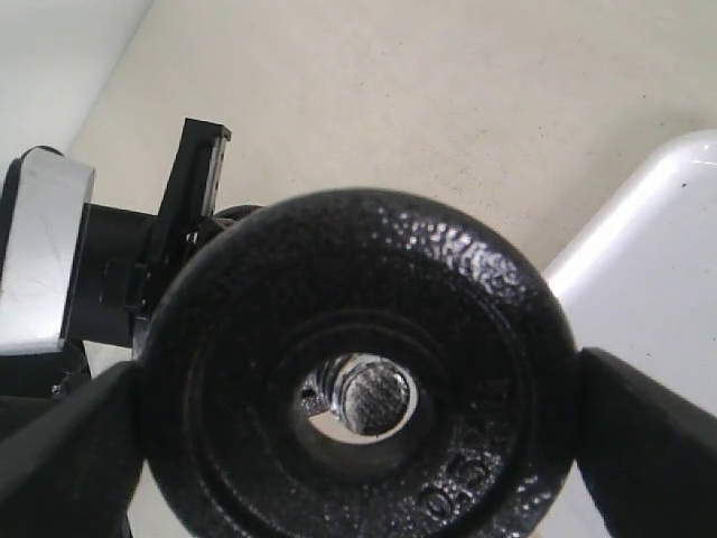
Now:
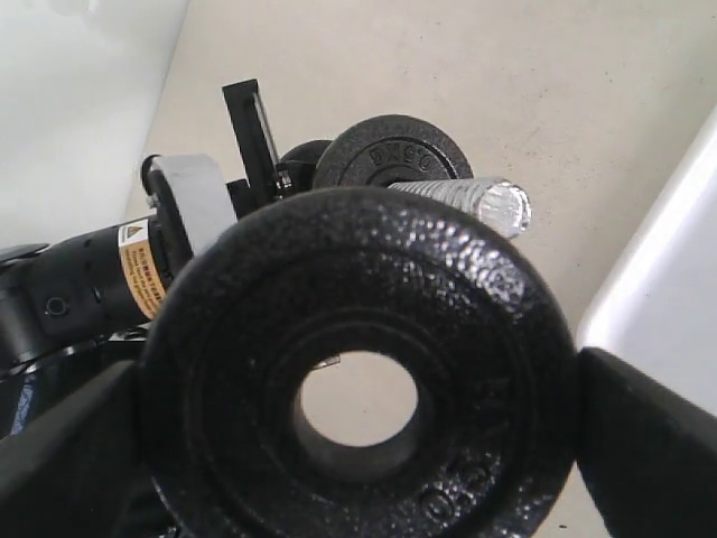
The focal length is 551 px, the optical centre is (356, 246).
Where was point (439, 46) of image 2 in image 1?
[397, 66]
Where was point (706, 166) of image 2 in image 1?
[605, 236]
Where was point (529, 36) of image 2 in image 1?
[479, 76]
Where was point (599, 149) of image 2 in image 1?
[518, 199]
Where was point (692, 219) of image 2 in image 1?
[584, 283]
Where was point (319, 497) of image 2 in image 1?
moved
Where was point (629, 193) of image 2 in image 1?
[534, 246]
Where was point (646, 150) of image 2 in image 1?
[558, 209]
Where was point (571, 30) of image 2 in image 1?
[518, 80]
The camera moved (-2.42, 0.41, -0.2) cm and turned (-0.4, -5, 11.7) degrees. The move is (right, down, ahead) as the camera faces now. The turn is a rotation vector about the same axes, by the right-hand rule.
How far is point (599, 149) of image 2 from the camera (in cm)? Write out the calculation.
Match in image 1: (518, 199)
Lens distortion: small
Without the rotation = (518, 199) rotated by (0.4, 5, -11.7) degrees = (558, 156)
Disparity in x = 558 - 599 = -41 px
Pixels from centre = 558 - 356 = 202 px
Depth = (focal length · move right - pixels from centre · move ahead) / disparity = (551 · (-2.42) - 202 · (-0.2)) / (-41) = (-1333.42 - (-40.4)) / (-41) = -1293.02 / (-41) = 31.5 cm
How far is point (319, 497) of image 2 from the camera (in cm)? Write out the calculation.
Match in image 1: it moved, so can't triangulate
Depth ≈ 11.6 cm
